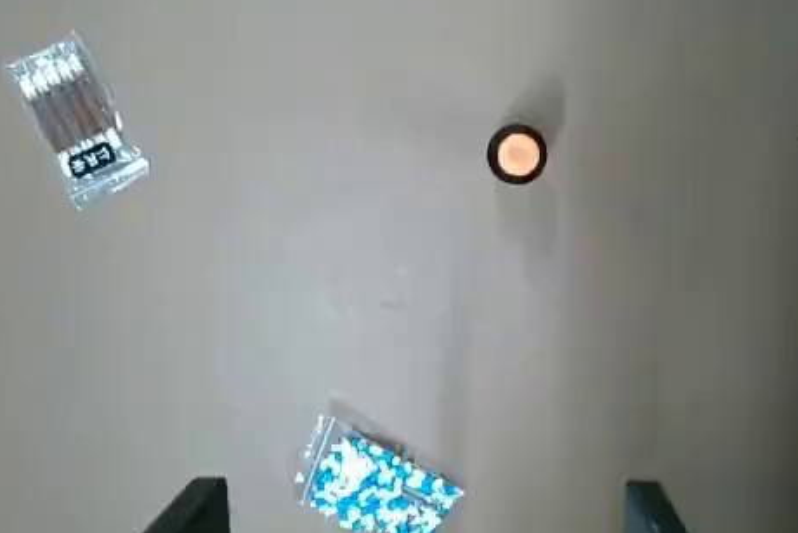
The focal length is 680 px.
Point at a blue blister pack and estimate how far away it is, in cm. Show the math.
Location: (379, 485)
Edges: (307, 444), (439, 525)
Size in the image = sqrt((439 - 307)^2 + (525 - 444)^2) = 155 px
Real size ≈ 14.2 cm
Depth = focal length * real size / size in the image = 680 * 14.2 / 155 = 62.3 cm
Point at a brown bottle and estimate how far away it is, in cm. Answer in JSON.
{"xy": [516, 155], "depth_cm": 47.4}
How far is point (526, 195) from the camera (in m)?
0.570
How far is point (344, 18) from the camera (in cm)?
55.0
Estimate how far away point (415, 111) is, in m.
0.561
